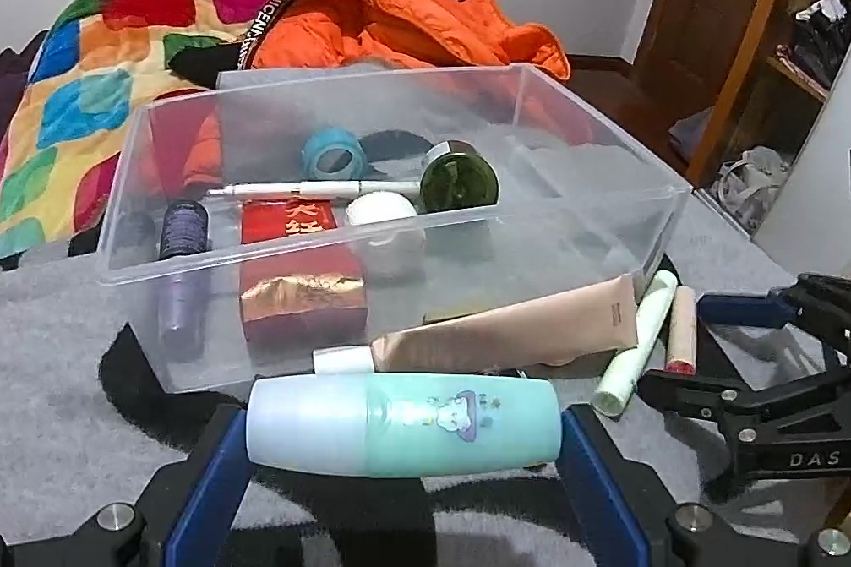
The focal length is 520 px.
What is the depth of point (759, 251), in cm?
33.2
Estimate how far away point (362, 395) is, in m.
0.112
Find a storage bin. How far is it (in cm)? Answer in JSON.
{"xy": [585, 242], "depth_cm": 22.6}
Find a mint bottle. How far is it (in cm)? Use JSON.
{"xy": [403, 425], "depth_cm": 10.8}
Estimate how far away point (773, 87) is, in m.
1.214
